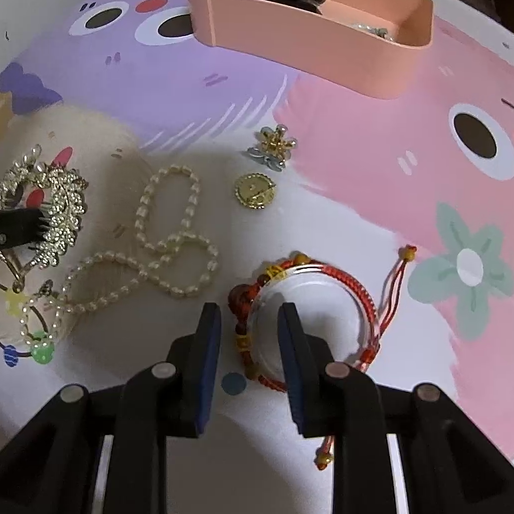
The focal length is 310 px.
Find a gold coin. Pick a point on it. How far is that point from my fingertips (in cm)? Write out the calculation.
Where the fingertips would meet: at (250, 316), depth ≈ 12.9 cm
Gold coin: at (253, 191), depth ≈ 14.8 cm
Ahead = object depth - fingertip depth = 14.8 - 12.9 = 1.9 cm
Right of the fingertips ≈ 0.2 cm
Down from the fingertips ≈ -5.6 cm
Straight-line distance = sqrt(ahead^2 + right^2 + down^2) = sqrt(1.9^2 + 0.2^2 + (-5.6)^2) = 5.9 cm
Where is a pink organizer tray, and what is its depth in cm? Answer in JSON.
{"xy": [323, 46], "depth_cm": 15.7}
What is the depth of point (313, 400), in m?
0.070
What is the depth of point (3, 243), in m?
0.109
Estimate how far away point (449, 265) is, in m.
0.136
